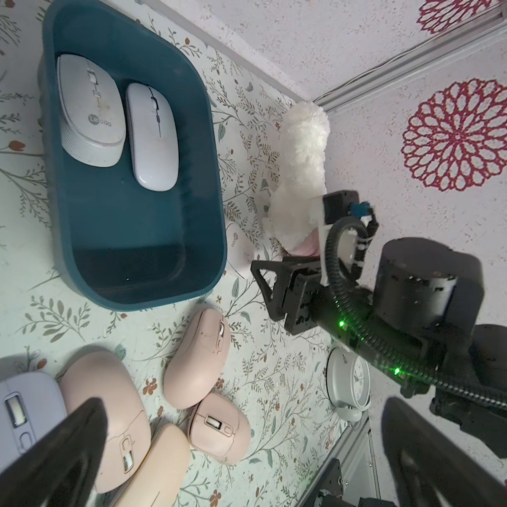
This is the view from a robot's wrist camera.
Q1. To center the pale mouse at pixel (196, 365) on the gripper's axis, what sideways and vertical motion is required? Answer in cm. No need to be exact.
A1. 6 cm left; 15 cm down

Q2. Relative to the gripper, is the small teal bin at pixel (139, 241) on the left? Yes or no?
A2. yes

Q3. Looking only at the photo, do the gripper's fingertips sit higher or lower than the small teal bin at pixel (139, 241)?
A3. lower

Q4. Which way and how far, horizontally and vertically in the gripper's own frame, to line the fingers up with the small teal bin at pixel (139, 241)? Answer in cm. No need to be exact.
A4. 12 cm left; 4 cm down

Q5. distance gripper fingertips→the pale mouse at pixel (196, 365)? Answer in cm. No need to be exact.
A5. 23 cm

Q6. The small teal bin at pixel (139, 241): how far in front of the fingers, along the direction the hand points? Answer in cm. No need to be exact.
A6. 21 cm

